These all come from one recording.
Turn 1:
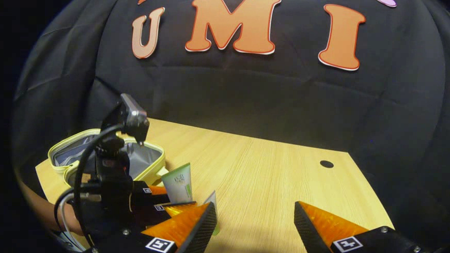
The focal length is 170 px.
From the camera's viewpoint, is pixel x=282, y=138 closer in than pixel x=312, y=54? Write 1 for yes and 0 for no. 0
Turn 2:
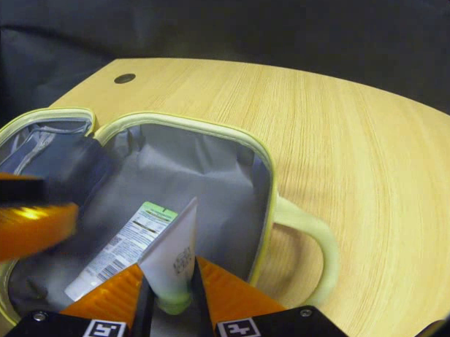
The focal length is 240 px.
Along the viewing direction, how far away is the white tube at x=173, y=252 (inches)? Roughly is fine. Roughly 4 inches from the viewpoint.
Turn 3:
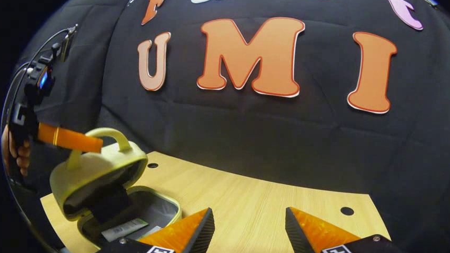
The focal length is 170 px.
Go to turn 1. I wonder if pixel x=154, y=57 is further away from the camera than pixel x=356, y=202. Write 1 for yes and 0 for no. 1
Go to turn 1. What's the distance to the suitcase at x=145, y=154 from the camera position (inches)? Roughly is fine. About 19 inches from the camera.
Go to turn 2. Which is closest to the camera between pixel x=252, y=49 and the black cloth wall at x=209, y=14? The black cloth wall at x=209, y=14 is nearer.
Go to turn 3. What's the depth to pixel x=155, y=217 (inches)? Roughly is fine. It's about 16 inches away.
